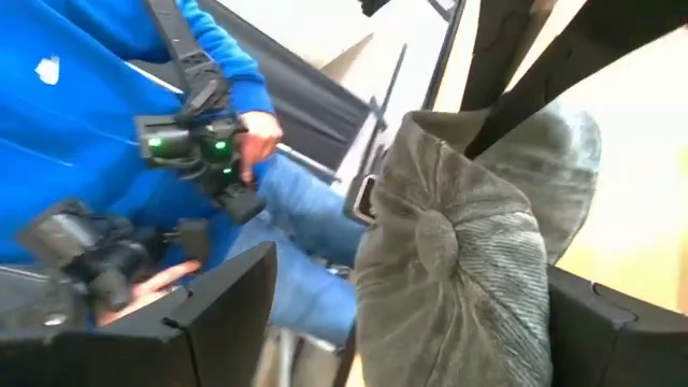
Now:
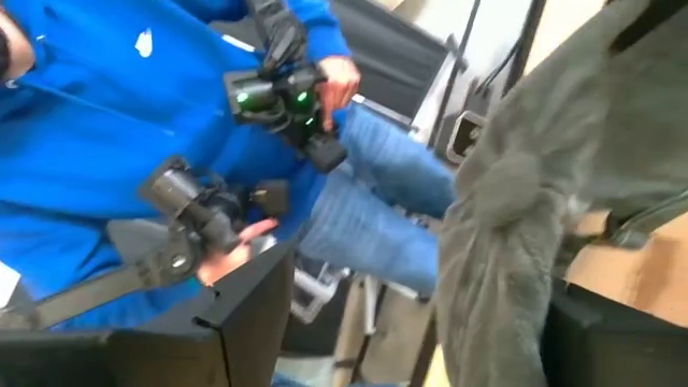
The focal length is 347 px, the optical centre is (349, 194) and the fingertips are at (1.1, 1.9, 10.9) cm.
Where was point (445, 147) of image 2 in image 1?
[352, 205]
